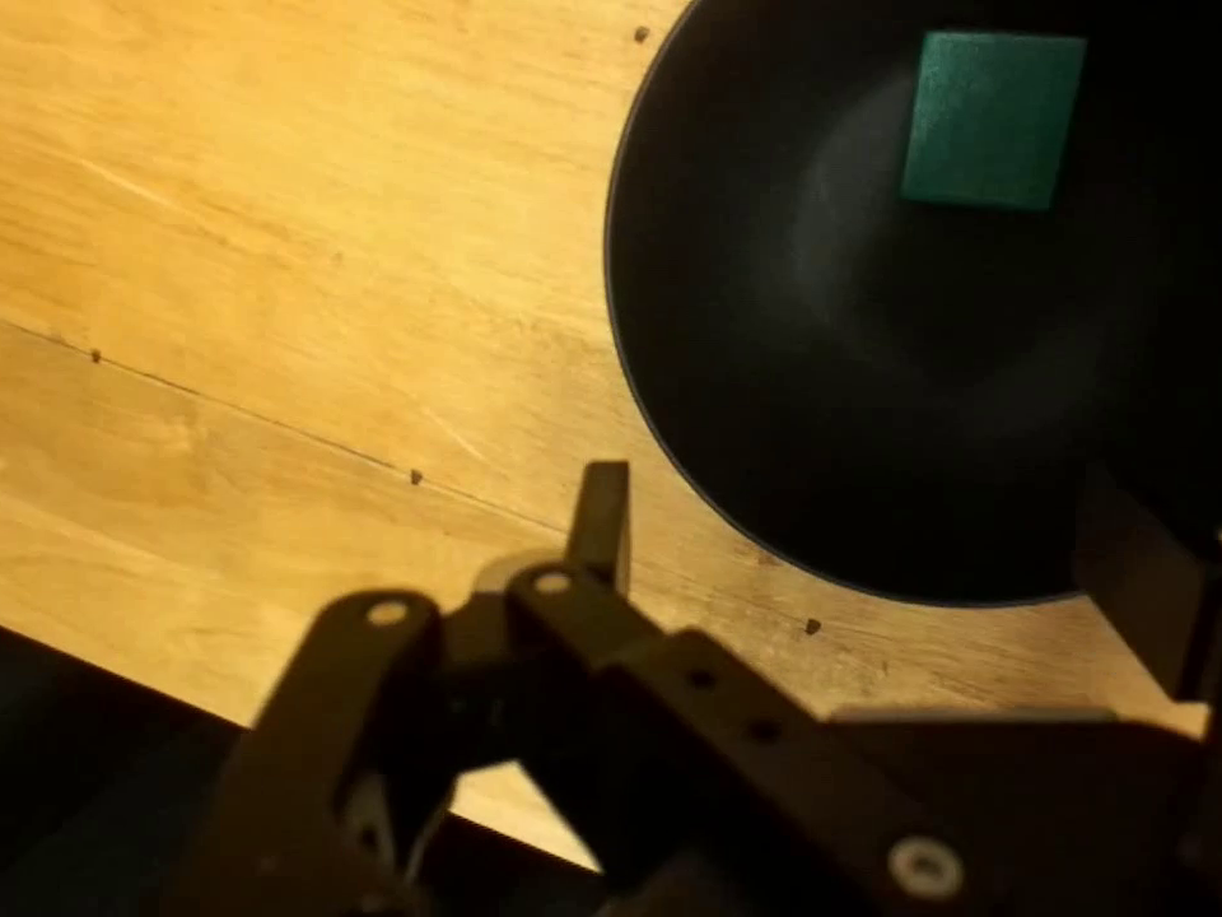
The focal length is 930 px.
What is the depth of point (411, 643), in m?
0.104
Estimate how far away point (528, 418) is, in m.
0.320
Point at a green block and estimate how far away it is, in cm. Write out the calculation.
Location: (993, 121)
Edge pixels: (911, 106), (1069, 130)
Size in pixels = √((1069 − 911)² + (130 − 106)²) = 160 px
Actual size ≈ 4.1 cm
Depth = focal length × actual size ÷ size in pixels = 930 × 4.1 ÷ 160 = 23.8 cm
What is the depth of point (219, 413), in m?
0.352
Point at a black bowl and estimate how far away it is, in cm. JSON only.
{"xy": [957, 354], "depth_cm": 27.1}
